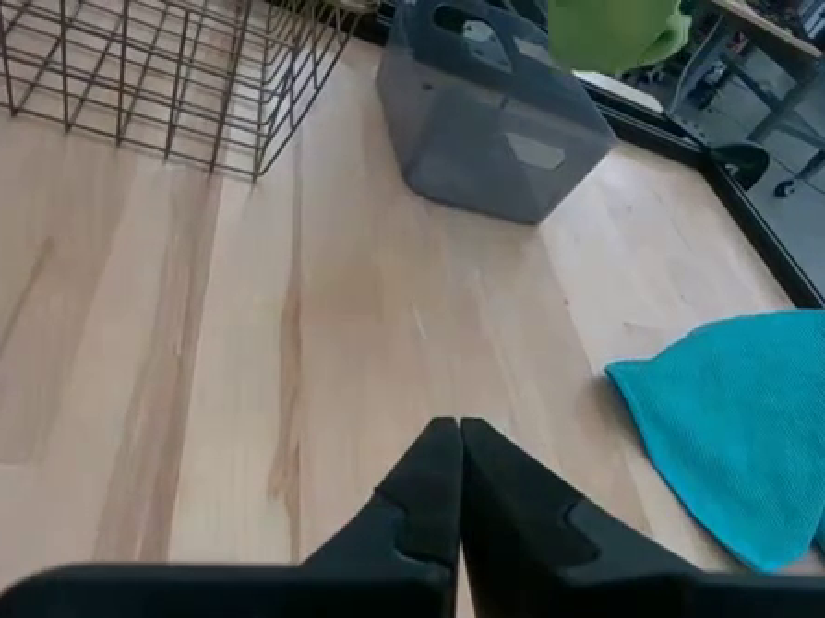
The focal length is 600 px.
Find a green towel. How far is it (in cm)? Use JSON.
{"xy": [611, 35], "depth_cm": 32.2}
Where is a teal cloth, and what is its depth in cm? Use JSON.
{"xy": [763, 454], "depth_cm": 34.6}
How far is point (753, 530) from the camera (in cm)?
33.2
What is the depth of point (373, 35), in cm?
55.6
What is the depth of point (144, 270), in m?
0.28
